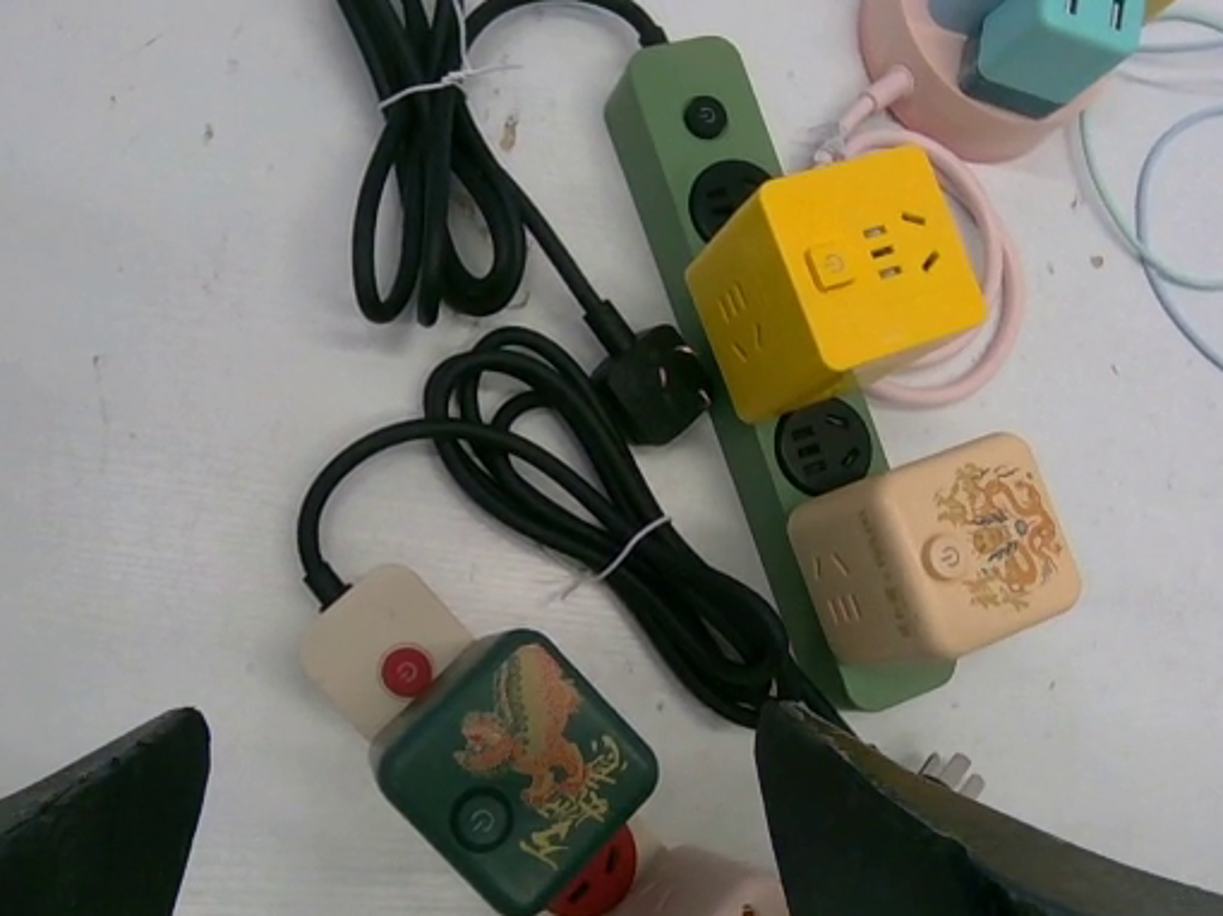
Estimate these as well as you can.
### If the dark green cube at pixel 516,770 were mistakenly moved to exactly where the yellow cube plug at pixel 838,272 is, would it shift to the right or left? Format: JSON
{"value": "right"}

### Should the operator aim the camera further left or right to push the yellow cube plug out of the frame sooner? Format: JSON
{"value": "left"}

